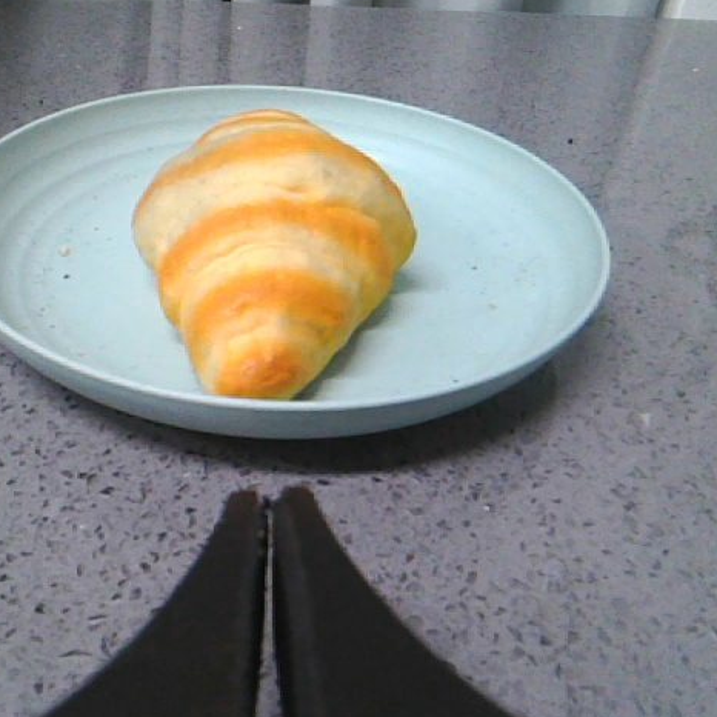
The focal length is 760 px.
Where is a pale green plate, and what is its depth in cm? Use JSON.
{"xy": [503, 277], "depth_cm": 25.2}
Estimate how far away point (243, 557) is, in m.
0.090
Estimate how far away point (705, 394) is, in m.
0.218
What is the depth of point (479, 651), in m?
0.149
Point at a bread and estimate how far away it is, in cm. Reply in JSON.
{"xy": [274, 233], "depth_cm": 19.7}
